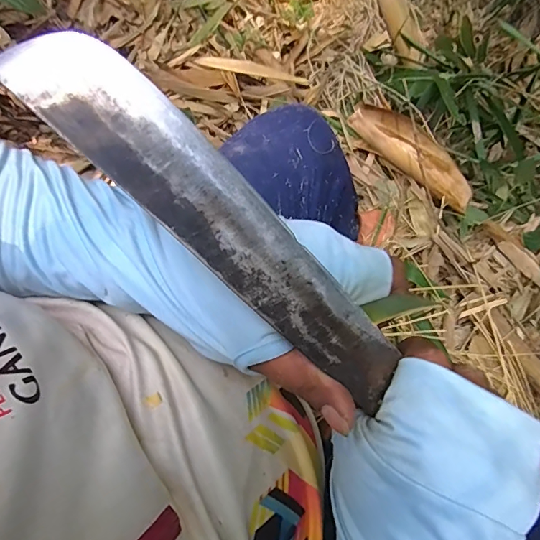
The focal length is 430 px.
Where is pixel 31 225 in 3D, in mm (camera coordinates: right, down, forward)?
(-134, -25, 244)

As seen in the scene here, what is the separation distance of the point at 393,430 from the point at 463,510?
1.70 inches

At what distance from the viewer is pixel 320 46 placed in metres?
1.328

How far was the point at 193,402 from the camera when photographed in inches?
9.44

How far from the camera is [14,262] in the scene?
0.810 feet

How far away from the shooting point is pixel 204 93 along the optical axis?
1.022 meters

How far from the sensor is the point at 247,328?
212mm

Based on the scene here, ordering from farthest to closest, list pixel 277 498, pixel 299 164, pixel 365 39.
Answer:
pixel 365 39, pixel 299 164, pixel 277 498

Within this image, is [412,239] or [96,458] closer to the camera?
[96,458]

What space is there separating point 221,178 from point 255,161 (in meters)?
0.318

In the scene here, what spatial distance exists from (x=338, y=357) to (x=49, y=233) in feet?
0.567

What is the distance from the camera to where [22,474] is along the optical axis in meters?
0.153

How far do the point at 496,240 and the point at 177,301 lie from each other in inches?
38.39

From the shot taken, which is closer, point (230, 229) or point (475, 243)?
point (230, 229)

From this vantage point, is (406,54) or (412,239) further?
(406,54)

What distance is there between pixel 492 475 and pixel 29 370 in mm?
203

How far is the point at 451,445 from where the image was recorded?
18.1cm

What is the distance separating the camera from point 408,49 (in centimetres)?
124.3

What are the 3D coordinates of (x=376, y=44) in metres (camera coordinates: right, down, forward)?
(0.337, -0.710, 1.369)

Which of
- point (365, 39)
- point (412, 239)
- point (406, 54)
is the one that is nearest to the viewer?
point (412, 239)

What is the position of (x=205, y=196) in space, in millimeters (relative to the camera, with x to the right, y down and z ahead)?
(-26, -30, 175)

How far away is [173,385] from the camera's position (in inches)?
9.38

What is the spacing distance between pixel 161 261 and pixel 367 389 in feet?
0.413
